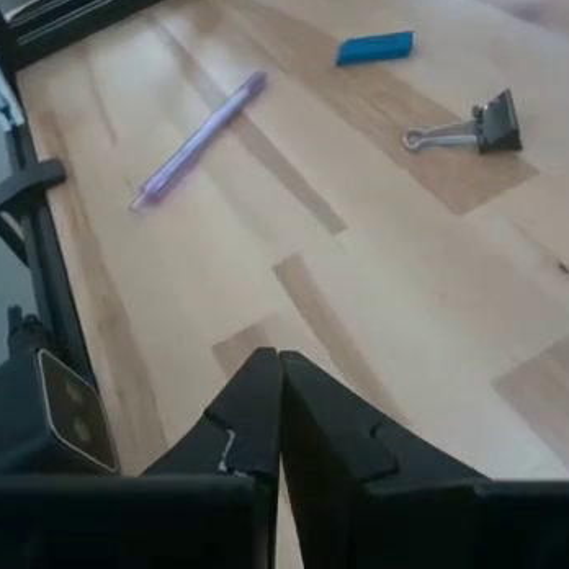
Q1. Tell me how much farther the gripper must advance to line up with the clip at (489, 133). [mm] No need to be exact.
A1. Approximately 178 mm.

Q2. What would it take, sideways and vertically, for the arm to point at the blue block, in mm? No need to be exact.
A2. 93 mm to the right, then 77 mm up.

Q3. Along the direction of approach, how far does the blue block lie ahead of the tips, in mm? No need to be exact.
A3. Approximately 280 mm.

Q4. For the fingers to point straight at the clip at (489, 133), how much horizontal and vertical travel is needed, in mm? No need to be exact.
A4. 121 mm to the right, then 31 mm up.

Q5. Distance from the jaw tips to the purple pen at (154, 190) along the approach axis, in mm? No need to be exact.
A5. Approximately 223 mm.

Q6. The purple pen is on the left or the right of the end effector?
A6. Left.

